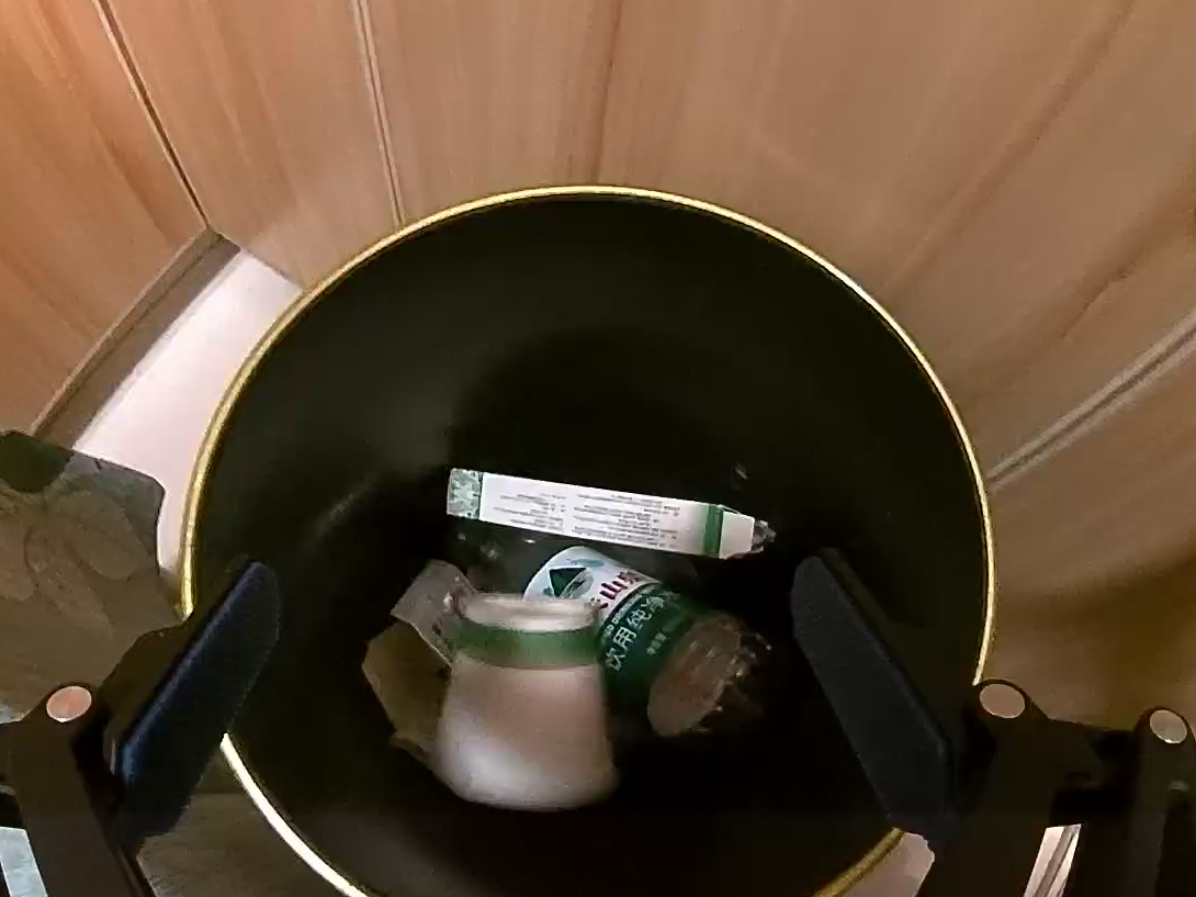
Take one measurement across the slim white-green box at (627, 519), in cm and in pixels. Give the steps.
Real size ≈ 15.4 cm
Endpoints: (447, 494), (767, 539)
Size in the image = √((767 - 447)² + (539 - 494)²) = 323 px
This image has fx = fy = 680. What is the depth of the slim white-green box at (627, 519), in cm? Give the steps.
Depth = focal length · real size / size in the image = 680 · 15.4 / 323 = 32.4 cm
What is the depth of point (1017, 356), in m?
0.213
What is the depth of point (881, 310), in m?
0.210
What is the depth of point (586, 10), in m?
0.218
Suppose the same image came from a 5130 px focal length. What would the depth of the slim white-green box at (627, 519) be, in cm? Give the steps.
Depth = focal length · real size / size in the image = 5130 · 15.4 / 323 = 244.6 cm
